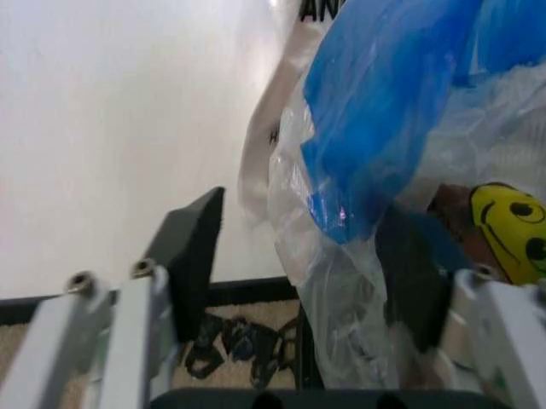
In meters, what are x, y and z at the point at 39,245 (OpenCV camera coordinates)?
(-0.398, 0.051, 0.469)

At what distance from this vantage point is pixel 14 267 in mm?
482

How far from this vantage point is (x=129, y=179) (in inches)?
17.20

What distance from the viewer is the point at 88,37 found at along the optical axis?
0.34 meters

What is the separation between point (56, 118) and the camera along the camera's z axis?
383mm

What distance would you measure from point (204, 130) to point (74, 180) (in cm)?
21.1

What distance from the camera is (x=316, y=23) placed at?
0.37 m

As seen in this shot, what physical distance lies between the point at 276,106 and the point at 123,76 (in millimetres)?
211

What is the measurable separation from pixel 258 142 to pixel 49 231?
0.37 m

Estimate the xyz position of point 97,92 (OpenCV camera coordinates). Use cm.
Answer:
(-23.9, -11.6, 37.5)

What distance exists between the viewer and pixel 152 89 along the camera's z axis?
382 mm

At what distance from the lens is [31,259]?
0.48 m

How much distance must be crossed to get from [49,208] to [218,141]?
0.29 metres

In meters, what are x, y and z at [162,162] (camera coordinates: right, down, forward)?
(-0.172, -0.051, 0.432)

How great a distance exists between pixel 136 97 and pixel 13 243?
0.991ft

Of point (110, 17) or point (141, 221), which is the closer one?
point (110, 17)

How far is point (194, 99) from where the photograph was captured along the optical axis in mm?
397

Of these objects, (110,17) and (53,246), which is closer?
(110,17)

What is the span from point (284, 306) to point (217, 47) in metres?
0.39

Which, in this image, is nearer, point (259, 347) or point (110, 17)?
point (110, 17)

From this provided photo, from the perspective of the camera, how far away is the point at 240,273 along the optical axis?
55.6 cm
